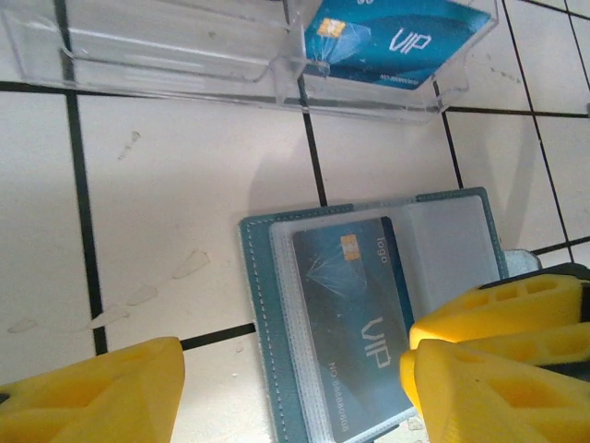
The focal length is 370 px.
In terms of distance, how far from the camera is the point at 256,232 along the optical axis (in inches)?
5.97

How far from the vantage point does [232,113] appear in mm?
161

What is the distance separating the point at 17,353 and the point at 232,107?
12.0cm

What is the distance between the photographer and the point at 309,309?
15.0 cm

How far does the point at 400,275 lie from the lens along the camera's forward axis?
6.83 inches

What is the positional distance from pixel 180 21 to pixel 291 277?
0.393ft

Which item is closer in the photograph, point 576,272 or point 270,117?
point 576,272

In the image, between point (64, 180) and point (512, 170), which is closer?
point (64, 180)

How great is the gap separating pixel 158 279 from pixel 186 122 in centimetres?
6.5

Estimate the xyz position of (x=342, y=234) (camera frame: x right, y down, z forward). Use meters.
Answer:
(0.022, 0.005, 0.163)

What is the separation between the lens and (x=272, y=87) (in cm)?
17.2

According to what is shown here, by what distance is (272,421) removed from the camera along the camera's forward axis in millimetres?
142

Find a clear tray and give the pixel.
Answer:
(176, 55)

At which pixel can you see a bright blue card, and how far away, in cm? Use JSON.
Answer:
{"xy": [396, 38], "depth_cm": 16.8}

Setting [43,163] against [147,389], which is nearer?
[147,389]

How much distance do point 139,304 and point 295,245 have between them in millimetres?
64

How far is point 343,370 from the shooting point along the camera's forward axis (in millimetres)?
151

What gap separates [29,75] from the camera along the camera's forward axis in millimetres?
128

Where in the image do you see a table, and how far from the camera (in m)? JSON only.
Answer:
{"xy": [184, 194], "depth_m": 0.145}

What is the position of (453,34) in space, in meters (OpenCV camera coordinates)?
(0.077, -0.091, 0.173)

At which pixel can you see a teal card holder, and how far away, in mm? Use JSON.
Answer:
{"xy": [254, 315], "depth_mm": 145}

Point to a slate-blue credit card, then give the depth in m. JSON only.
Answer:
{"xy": [355, 317], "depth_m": 0.158}
